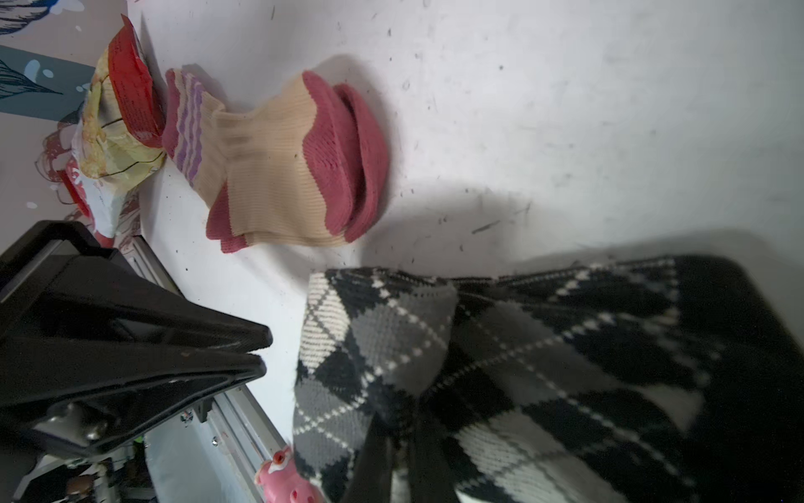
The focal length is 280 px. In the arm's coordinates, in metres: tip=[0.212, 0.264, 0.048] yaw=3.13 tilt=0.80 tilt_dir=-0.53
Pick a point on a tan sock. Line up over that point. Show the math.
Tan sock: pixel (279, 174)
Going straight down, the gripper lands at: (449, 368)
Offset right in the image ≈ -0.114 m
Offset up in the image ≈ 0.085 m
Image right, in the arm's axes = (cos(yaw), sin(yaw)) = (cos(3.13), sin(3.13)) = (-1.000, 0.012)
Image up, in the arm's axes = (-sin(yaw), cos(yaw)) = (-0.012, -1.000)
Move = offset right × image right + offset up × image up = -0.114 × (-1.000, 0.012) + 0.085 × (-0.012, -1.000) = (0.113, -0.086) m
New position = tip + move = (0.212, 0.264) + (0.113, -0.086) = (0.325, 0.178) m
Distance to move = √(0.113² + (-0.086)²) = 0.142 m
Lined up to begin with (within 0.02 m)? 0.142 ≥ 0.02, so no
